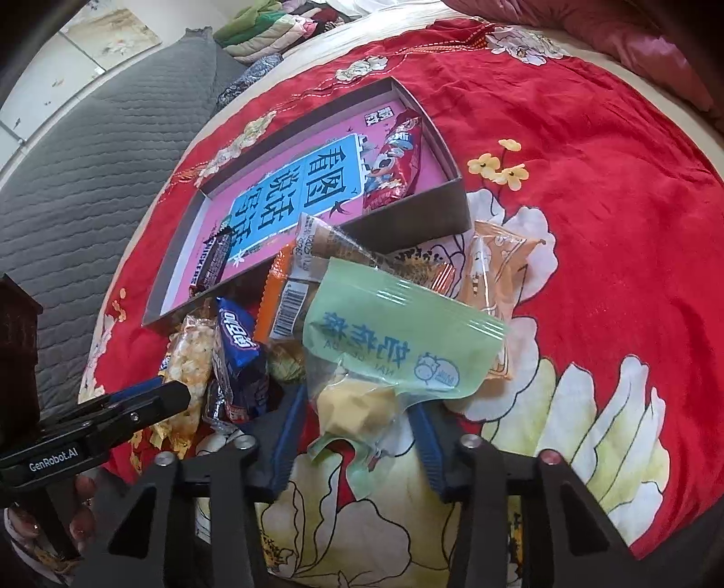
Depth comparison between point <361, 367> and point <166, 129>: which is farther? point <166, 129>
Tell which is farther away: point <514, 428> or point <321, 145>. point <321, 145>
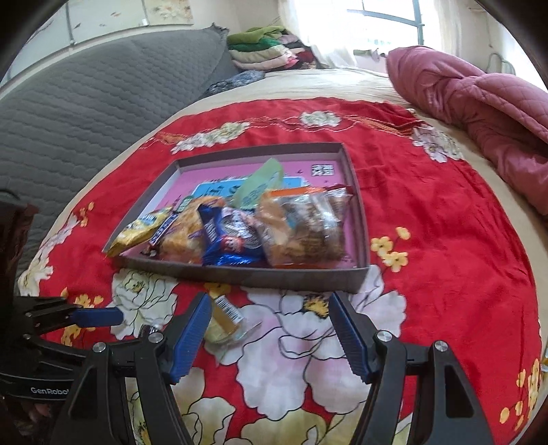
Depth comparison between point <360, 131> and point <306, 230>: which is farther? point <360, 131>
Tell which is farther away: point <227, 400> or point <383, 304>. point <383, 304>
